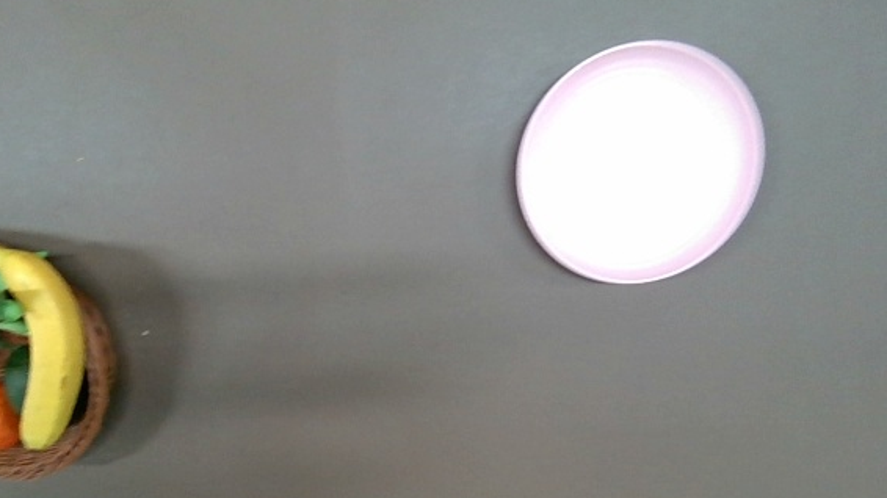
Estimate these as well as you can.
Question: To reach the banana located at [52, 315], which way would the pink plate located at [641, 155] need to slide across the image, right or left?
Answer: Left.

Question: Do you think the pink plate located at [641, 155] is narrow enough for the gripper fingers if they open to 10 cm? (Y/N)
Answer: N.

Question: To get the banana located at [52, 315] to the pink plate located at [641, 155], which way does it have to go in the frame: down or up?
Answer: Up.

